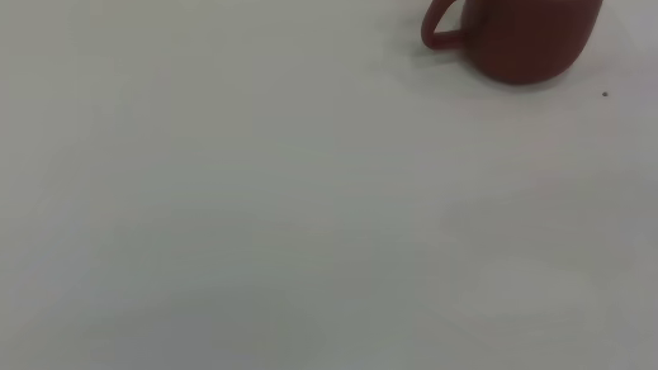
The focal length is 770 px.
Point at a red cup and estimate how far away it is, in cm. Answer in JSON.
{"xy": [517, 23], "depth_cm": 54.4}
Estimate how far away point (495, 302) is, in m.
0.516
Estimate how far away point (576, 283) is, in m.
0.522
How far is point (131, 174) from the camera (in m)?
0.559
